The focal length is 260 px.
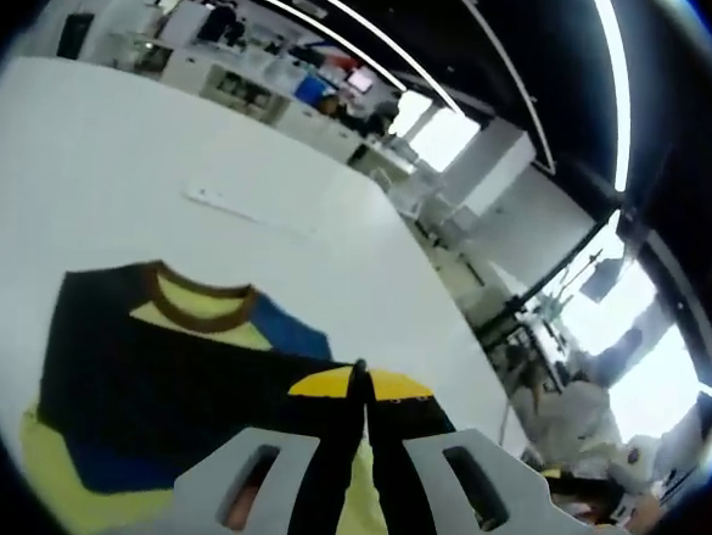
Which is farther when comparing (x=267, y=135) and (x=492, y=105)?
(x=492, y=105)

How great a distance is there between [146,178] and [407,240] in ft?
2.496

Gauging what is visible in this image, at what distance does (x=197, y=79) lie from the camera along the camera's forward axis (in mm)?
1344

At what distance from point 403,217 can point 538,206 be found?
321.5 cm

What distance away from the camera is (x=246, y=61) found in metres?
1.451

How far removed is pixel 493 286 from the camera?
6.461 ft

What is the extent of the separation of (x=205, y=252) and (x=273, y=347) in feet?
0.503

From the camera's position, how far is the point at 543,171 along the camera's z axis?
3775 mm

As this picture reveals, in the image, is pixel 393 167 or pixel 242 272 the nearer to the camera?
pixel 242 272

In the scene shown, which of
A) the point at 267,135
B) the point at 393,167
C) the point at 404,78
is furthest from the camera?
the point at 404,78

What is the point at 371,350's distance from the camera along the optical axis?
0.379 meters

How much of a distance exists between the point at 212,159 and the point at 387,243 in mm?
507

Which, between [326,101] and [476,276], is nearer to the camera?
[326,101]

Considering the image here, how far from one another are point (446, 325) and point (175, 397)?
57.7 centimetres

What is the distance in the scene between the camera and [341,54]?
4808 millimetres

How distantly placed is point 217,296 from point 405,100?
7.066 m

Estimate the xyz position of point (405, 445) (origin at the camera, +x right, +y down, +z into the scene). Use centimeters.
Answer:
(1.4, 5.0, 6.0)

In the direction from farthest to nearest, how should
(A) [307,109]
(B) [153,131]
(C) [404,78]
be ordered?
(C) [404,78]
(A) [307,109]
(B) [153,131]

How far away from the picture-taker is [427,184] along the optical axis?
2410mm

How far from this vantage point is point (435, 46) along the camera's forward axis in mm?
2965

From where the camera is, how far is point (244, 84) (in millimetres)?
3203

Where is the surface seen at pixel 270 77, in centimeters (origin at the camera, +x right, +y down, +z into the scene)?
(-73.3, -160.7, 167.9)

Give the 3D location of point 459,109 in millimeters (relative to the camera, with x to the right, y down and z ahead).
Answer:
(2354, -3589, 4753)
